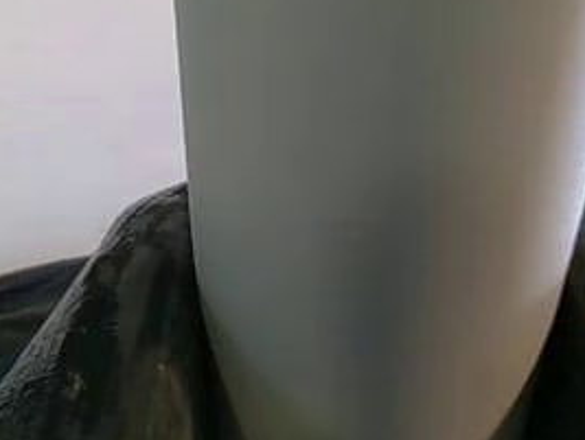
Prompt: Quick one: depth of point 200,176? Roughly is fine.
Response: approx. 7 cm

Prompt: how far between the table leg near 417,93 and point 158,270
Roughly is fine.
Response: approx. 3 cm

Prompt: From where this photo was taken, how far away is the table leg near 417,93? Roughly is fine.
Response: approx. 6 cm

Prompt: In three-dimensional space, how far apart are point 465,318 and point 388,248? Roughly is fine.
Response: approx. 1 cm

